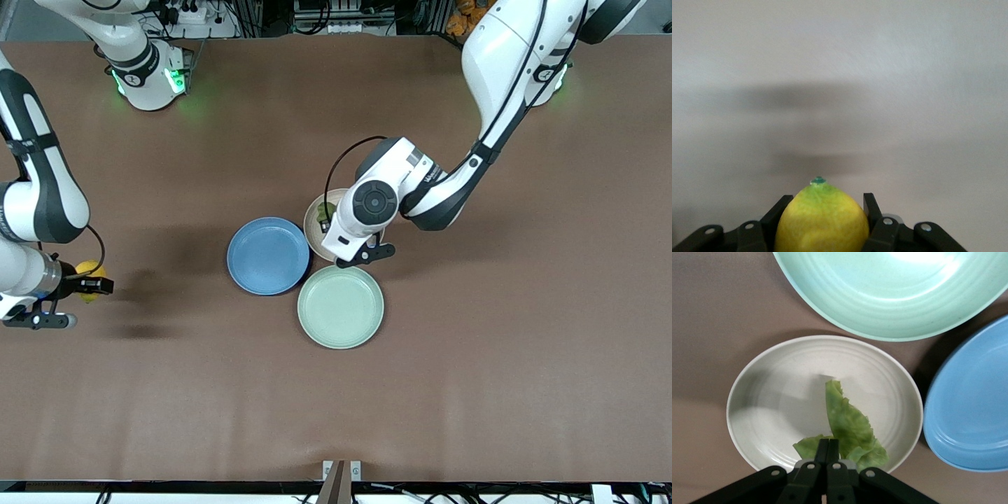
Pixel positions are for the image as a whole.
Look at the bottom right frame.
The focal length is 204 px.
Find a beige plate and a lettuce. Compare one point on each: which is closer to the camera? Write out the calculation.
Beige plate: at (743, 388), depth ≈ 18.9 cm
Lettuce: at (849, 428), depth ≈ 16.9 cm
Depths: 16.9 < 18.9
Closer to the camera: lettuce
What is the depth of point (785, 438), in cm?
23.2
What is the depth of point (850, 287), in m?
0.163
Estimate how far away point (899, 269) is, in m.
0.161
